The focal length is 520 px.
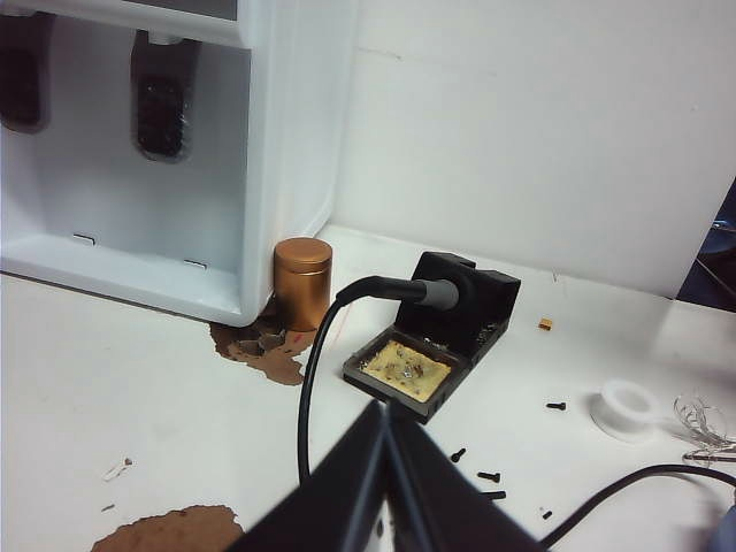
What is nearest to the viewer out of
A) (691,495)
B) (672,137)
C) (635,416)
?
(691,495)

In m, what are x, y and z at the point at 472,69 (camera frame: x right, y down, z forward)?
(0.098, -0.206, 0.526)

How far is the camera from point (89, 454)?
297 millimetres

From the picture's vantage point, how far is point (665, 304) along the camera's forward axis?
576 millimetres

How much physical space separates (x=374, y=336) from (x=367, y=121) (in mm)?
251

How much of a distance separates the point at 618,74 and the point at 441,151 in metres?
0.183

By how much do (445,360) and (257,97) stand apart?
0.235m

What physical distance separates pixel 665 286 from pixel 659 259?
3.6 centimetres

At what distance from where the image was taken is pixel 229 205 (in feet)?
1.372

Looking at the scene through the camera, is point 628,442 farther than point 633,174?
No

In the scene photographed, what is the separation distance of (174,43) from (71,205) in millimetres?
198

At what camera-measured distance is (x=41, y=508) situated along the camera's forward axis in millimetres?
265

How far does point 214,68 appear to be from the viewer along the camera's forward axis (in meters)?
0.346

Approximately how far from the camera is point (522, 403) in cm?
40.0

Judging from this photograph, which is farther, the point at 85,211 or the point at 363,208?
the point at 363,208

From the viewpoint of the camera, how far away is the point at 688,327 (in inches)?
21.18

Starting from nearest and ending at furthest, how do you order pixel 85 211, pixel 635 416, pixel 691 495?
pixel 691 495
pixel 635 416
pixel 85 211

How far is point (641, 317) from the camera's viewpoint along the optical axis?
0.540 meters

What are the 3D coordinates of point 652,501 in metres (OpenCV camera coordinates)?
(0.178, 0.145, 0.335)

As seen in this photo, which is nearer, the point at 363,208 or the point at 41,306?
the point at 41,306

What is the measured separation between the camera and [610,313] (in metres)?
0.540

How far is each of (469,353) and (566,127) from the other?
270mm

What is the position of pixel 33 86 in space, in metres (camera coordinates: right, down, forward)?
(-0.228, -0.126, 0.351)
